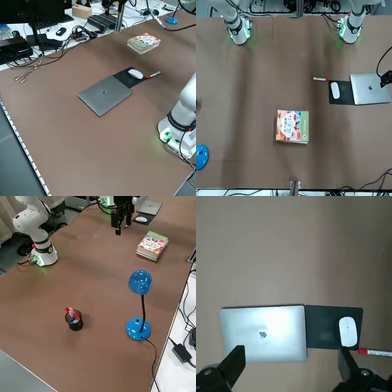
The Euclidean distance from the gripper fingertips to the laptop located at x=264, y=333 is 17.4 inches.
